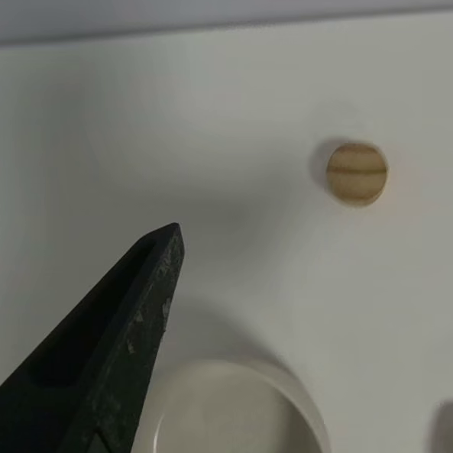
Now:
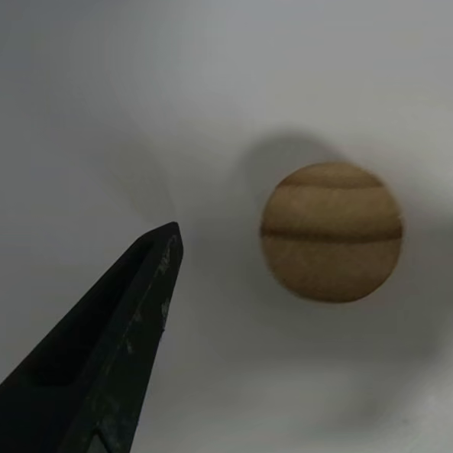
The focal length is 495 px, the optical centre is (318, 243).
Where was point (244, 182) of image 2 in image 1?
[311, 164]
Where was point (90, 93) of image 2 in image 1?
[242, 124]
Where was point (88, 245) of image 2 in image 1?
[233, 193]
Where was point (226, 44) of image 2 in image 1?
[305, 104]
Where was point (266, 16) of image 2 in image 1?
[324, 92]
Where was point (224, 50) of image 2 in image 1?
[304, 106]
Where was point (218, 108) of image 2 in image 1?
[300, 131]
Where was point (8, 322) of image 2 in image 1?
[188, 232]
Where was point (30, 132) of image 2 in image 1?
[211, 141]
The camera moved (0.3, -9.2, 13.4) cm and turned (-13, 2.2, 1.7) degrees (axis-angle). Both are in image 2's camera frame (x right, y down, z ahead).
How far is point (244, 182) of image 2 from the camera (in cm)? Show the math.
In image 1: (311, 164)
Lens distortion: small
With the camera's turn undone = (311, 164) rotated by (13, -2.2, -1.7) degrees = (287, 43)
Parallax in y = 43 - 182 = -139 px
Pixels from centre = 43 - 243 = -200 px
Depth = (focal length * move down - pixels from centre * move ahead) / parallax = (495 * (-9.2) - (-200) * 13.4) / (-139) = (-4554 - (-2680)) / (-139) = -1874 / (-139) = 13.5 cm
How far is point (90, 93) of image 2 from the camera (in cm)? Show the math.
In image 1: (242, 124)
Lens distortion: small
With the camera's turn undone = (242, 124) rotated by (13, -2.2, -1.7) degrees = (209, -2)
Parallax in x = 209 - 90 = 119 px
Pixels from centre = 209 - 318 = -109 px
Depth = (focal length * move right - pixels from centre * move ahead) / parallax = (495 * 0.3 - (-109) * 13.4) / 119 = (148.5 - (-1460.6)) / 119 = 1609.1 / 119 = 13.5 cm
